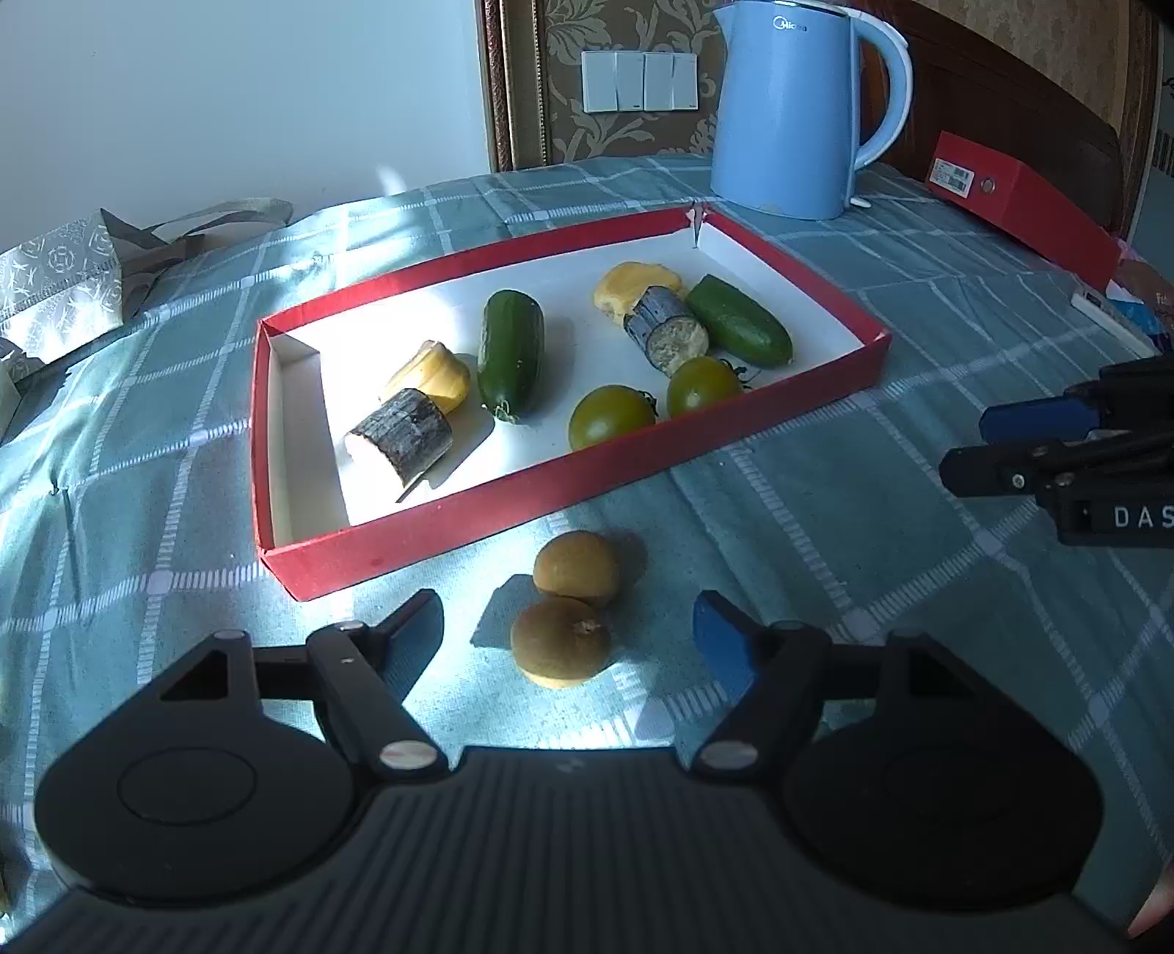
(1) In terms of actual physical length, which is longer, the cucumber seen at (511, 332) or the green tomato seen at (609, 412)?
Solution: cucumber
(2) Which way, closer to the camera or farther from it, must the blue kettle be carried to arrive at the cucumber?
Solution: closer
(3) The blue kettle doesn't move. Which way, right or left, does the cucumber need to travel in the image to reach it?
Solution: right
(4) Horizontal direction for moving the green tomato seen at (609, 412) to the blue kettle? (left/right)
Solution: right
